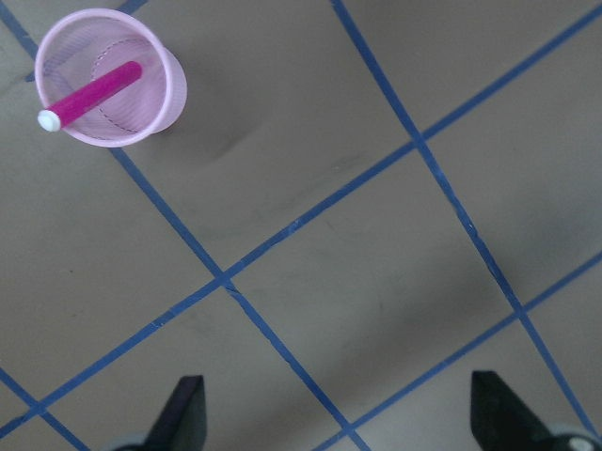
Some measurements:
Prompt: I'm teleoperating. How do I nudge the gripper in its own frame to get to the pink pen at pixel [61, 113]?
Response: left 0.172 meters, up 0.117 meters and forward 0.141 meters

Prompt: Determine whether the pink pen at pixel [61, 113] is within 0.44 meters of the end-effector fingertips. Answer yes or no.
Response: yes

